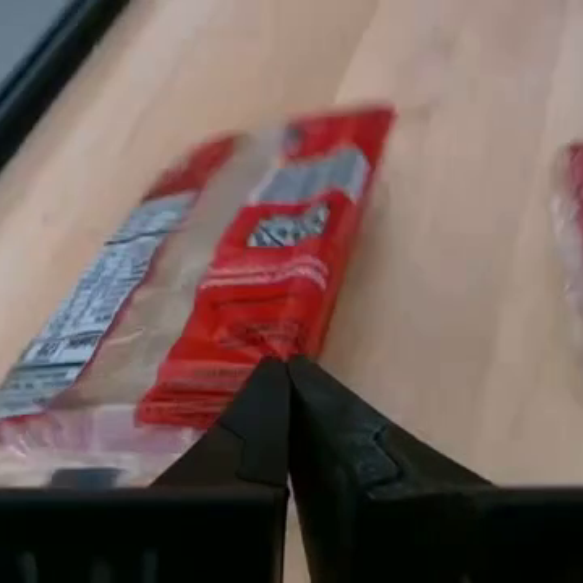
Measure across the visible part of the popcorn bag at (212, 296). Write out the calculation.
True size: about 16.9 cm
Edges: (66, 475), (368, 107)
Size in pixels = sqrt((368 - 66)^2 + (475 - 107)^2) = 476 px
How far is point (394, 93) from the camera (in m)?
0.253
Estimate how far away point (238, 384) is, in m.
0.143
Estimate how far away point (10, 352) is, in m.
0.223
